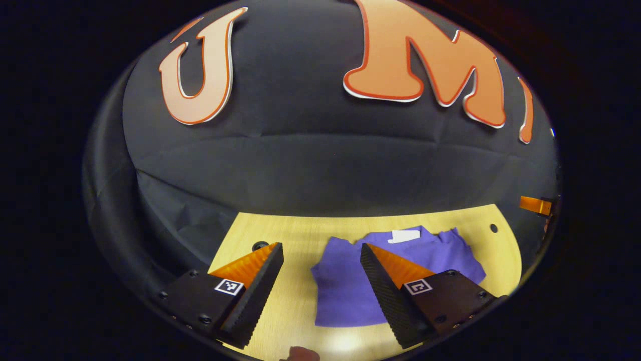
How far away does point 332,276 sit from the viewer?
0.328m

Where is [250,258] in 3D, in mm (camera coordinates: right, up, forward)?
(-56, -69, 107)

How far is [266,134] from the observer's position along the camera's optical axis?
0.938 ft

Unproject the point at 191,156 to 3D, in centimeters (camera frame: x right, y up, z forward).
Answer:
(-36.3, 8.6, 33.8)

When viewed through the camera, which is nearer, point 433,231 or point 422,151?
point 422,151

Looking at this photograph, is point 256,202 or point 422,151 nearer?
point 422,151

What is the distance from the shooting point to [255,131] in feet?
0.920

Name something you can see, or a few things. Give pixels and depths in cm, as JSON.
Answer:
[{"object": "white label", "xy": [404, 235], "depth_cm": 40.2}, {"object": "purple garment", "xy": [343, 286], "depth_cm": 29.8}, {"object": "light wooden table", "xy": [290, 300], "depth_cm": 27.2}]

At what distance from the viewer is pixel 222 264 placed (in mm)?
354

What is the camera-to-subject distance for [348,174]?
34.2cm

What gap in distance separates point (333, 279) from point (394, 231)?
0.237 m

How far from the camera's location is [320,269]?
347 mm

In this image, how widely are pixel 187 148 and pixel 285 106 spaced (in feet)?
1.028

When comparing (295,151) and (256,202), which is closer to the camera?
(295,151)

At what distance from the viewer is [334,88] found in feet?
0.702

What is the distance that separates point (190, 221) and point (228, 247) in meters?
0.286

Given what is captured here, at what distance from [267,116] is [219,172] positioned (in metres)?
0.231

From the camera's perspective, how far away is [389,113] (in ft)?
0.739
